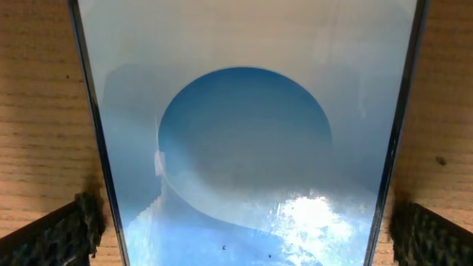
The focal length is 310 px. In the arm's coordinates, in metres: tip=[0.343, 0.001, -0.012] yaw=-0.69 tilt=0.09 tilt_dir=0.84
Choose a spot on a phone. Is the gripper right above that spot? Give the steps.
Phone: at (248, 39)
Where the gripper would land: (244, 220)
Error right in the image ≈ 0.001 m
Error up in the image ≈ 0.057 m
Image right, in the arm's axes = (cos(yaw), sin(yaw)) = (cos(-0.69), sin(-0.69)) = (0.771, -0.637)
Image up, in the arm's axes = (-sin(yaw), cos(yaw)) = (0.637, 0.771)
Move = error right * image right + error up * image up = 0.001 * (0.771, -0.637) + 0.057 * (0.637, 0.771) = (0.037, 0.043) m
Goal = tip + move = (0.343, 0.001) + (0.037, 0.043) = (0.380, 0.044) m
Distance to move = sqrt(0.037^2 + 0.043^2) = 0.057 m
Lined up (within 0.02 m)? 0.057 >= 0.02, so no
